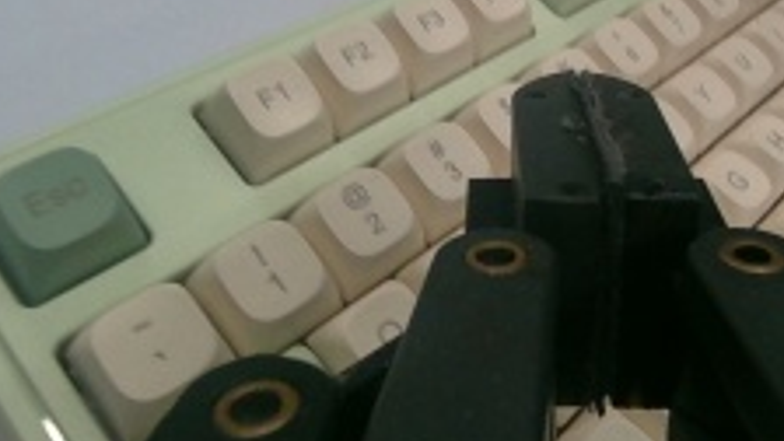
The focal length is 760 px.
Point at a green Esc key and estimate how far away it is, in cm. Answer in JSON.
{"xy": [57, 222], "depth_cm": 10.9}
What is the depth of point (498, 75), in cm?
16.4
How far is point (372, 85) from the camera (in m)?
0.142
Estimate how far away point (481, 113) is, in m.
0.146
